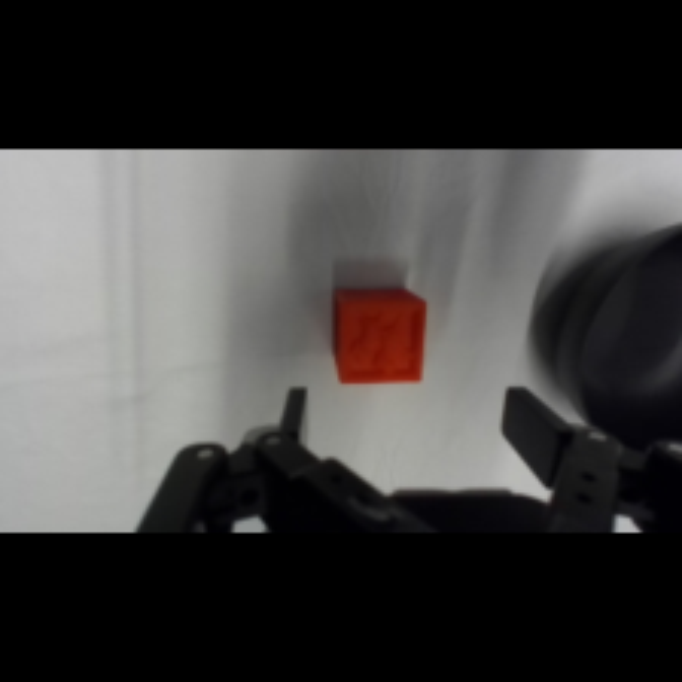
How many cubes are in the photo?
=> There is one cube.
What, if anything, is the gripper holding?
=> The gripper isn't holding anything.
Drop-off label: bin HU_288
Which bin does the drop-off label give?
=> HU_288
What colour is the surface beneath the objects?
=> The surface is white or light grey.
So how far is pixel (576, 385) from the cube near (379, 336) in inches? Just the number.
=> 5.4
the bowl near (616, 327) or pixel (570, 379) nearer to camera
=> pixel (570, 379)
